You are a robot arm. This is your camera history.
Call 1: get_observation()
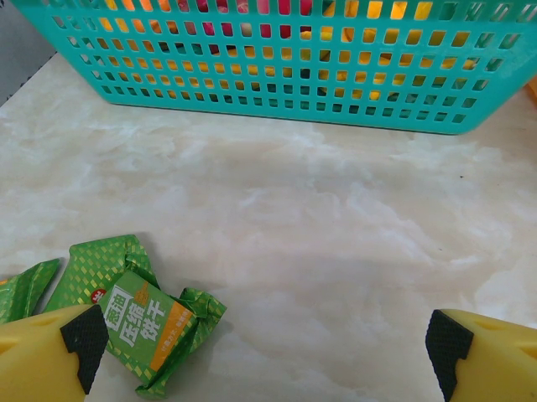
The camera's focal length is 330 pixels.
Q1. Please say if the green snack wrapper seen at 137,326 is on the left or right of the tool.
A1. Left

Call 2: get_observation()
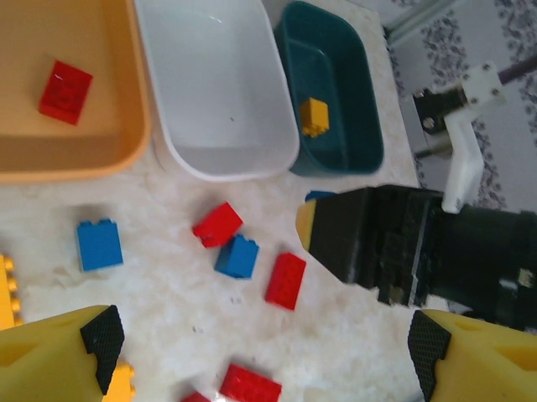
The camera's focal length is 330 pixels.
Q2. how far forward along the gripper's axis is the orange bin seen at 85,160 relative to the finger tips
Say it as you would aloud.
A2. Twenty-three centimetres

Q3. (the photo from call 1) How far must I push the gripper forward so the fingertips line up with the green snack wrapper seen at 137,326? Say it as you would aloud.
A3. Three centimetres

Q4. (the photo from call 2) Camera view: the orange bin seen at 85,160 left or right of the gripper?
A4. Left

